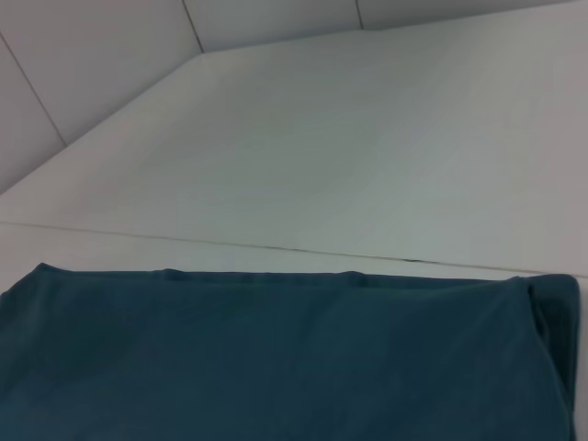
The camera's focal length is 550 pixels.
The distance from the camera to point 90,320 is 51.8 cm.
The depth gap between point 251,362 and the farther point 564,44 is 29.4 cm.
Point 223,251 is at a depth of 54.8 cm.
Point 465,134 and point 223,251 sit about 28.1 cm from each other.
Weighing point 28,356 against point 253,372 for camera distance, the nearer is point 253,372.
